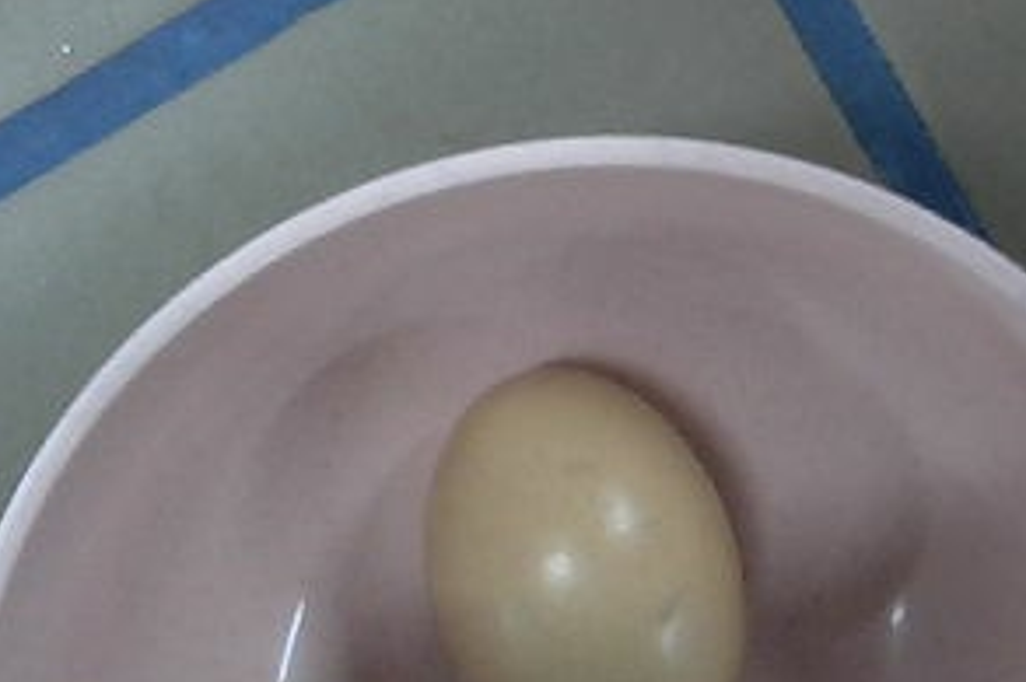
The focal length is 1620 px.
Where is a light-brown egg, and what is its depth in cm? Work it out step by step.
Location: (586, 571)
Endpoints: (428, 577), (740, 577)
Size in the image = 740 - 428 = 312 px
True size ≈ 4.2 cm
Depth = focal length × true size / size in the image = 1620 × 4.2 / 312 = 21.8 cm
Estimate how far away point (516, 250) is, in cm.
20.8
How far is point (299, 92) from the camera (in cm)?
23.6
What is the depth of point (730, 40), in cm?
23.7
